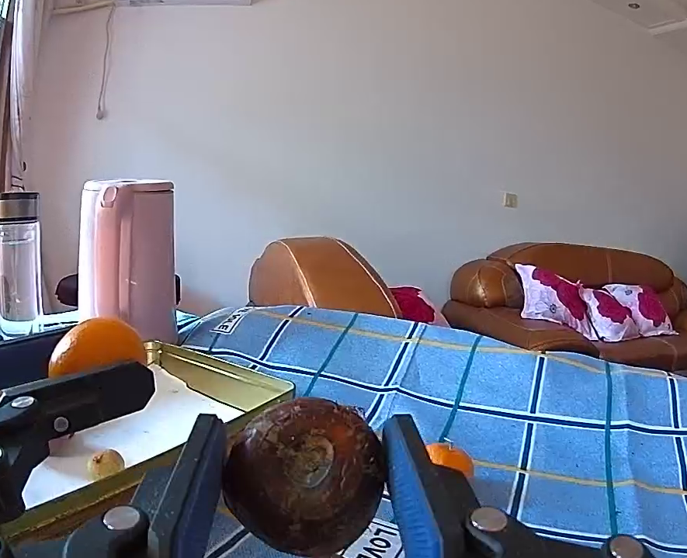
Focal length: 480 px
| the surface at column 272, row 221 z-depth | 8.7 ft |
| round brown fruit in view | Yes |
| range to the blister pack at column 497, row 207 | Not found |
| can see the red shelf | No |
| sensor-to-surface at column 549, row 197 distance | 9.9 ft |
